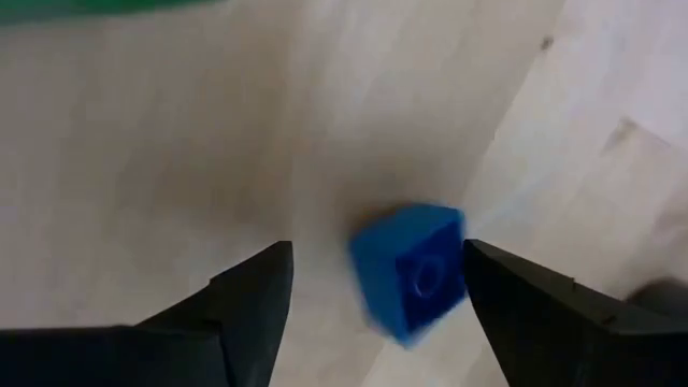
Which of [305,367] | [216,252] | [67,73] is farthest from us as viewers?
[305,367]

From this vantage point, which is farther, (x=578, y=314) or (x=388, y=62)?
(x=388, y=62)

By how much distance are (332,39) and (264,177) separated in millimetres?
49

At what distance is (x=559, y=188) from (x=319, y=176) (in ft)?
0.32

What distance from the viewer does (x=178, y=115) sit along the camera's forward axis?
103 mm

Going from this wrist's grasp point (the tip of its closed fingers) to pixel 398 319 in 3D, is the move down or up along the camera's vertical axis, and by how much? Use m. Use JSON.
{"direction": "down", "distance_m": 0.022}

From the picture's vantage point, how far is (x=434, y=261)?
0.11m

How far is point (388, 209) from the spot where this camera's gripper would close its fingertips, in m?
0.02

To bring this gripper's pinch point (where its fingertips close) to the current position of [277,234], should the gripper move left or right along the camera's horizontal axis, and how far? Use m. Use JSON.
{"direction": "left", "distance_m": 0.034}

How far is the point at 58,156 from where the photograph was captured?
0.10 m

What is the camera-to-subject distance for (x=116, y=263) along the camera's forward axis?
113 millimetres

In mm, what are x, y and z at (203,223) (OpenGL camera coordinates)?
(-47, -9, -115)

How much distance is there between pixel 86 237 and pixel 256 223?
2.07 inches

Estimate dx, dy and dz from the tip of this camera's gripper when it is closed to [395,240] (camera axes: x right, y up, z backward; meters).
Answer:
(0.005, 0.004, -0.003)

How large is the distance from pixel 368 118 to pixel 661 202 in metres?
0.14

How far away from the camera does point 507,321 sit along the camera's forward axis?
80mm

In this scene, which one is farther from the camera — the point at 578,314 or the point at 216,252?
the point at 216,252

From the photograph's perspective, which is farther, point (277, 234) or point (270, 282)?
point (277, 234)

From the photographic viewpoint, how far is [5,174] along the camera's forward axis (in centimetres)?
9.9

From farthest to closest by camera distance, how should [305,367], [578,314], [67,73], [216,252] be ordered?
1. [305,367]
2. [216,252]
3. [67,73]
4. [578,314]

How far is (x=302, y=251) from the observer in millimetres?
125

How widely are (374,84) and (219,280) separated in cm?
7.5

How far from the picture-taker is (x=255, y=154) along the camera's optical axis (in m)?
0.11

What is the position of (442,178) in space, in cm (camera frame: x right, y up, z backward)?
(3.5, 0.6, -12.8)

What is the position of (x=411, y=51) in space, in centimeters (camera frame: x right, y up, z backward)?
(2.1, 4.6, -11.1)

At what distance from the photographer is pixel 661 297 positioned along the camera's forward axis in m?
0.16

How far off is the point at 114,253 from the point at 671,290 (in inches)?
9.26
